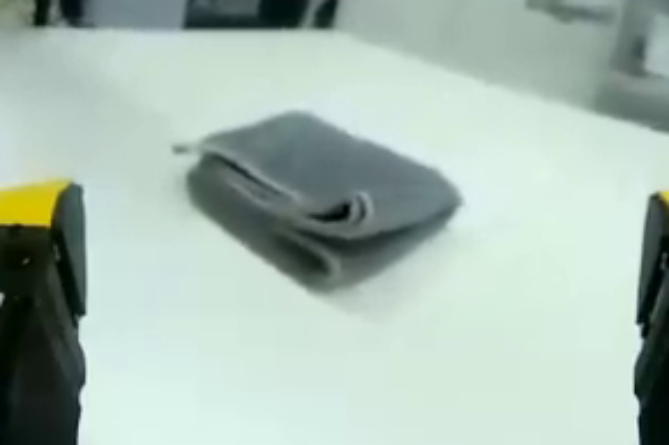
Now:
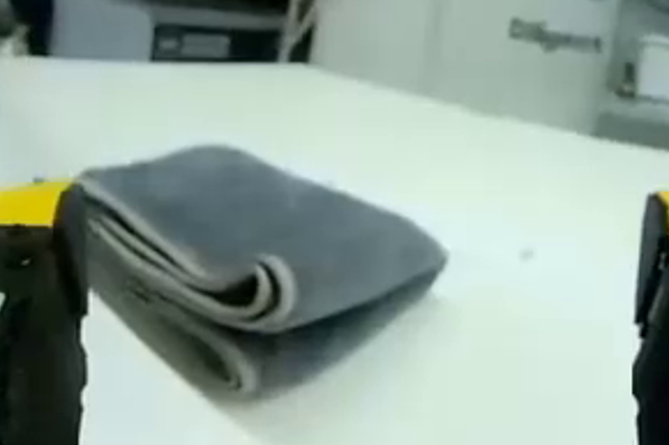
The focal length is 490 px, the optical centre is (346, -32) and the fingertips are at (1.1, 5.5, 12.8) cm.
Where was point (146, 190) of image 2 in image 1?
[258, 148]
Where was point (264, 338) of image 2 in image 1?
[346, 245]
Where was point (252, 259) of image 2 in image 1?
[344, 194]
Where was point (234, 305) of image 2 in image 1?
[332, 221]
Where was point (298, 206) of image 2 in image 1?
[362, 158]
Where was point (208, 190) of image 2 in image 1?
[300, 146]
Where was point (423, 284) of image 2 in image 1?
[444, 217]
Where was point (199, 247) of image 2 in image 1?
[302, 187]
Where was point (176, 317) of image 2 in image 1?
[284, 232]
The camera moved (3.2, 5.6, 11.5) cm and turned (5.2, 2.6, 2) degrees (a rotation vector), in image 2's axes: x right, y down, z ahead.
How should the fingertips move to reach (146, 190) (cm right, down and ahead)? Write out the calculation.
Match in image 1: (258, 148)
Lens distortion: too large to triangulate
Depth: about 26.1 cm
Right of the camera: about -12.3 cm
Down from the camera: about 13.7 cm
From the fingertips = (right, down, depth) - fingertips = (-12.3, 13.7, 26.1) - (1.1, 5.5, 12.8) = (-13.4, 8.2, 13.3) cm
Between the fingers? no
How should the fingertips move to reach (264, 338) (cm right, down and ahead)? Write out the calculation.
Match in image 1: (346, 245)
Lens distortion: too large to triangulate
Depth: about 18.1 cm
Right of the camera: about -3.9 cm
Down from the camera: about 17.6 cm
From the fingertips = (right, down, depth) - fingertips = (-3.9, 17.6, 18.1) - (1.1, 5.5, 12.8) = (-5.0, 12.1, 5.3) cm
Between the fingers? no
